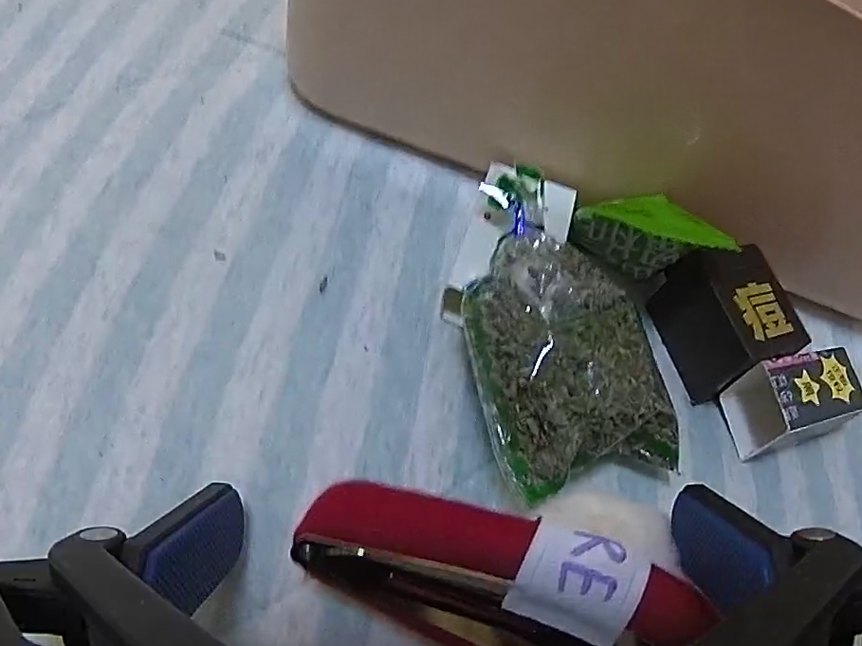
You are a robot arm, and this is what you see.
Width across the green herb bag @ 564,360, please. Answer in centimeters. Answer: 4.9 cm
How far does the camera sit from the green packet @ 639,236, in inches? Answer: 8.2 in
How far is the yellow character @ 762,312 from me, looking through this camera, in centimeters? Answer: 20.7 cm
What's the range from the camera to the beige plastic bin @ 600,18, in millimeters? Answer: 184 mm
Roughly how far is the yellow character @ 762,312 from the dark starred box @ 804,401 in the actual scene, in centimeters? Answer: 3.1 cm
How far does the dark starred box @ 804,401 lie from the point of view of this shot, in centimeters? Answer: 20.0 cm
